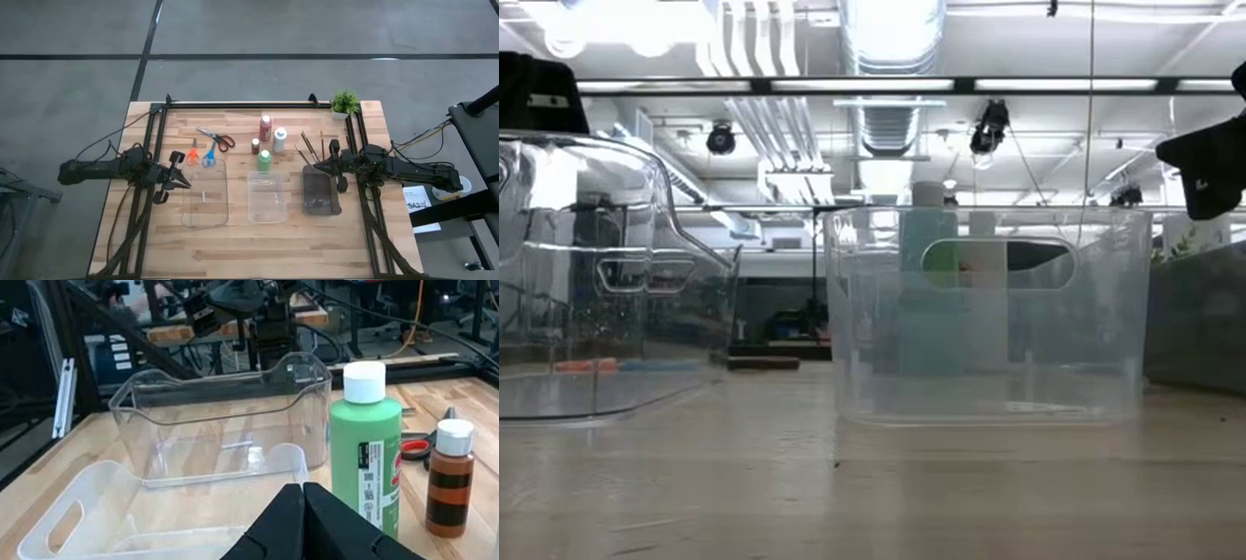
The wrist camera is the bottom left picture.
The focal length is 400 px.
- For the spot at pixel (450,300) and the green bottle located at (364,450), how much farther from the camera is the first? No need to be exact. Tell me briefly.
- 4.33 metres more distance.
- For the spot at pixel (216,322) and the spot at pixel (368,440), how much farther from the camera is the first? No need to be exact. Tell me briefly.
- 0.34 metres more distance.
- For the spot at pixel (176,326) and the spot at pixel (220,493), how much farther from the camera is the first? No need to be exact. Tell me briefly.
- 1.35 metres more distance.
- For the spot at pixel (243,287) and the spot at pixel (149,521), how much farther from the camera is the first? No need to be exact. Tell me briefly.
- 0.13 metres more distance.
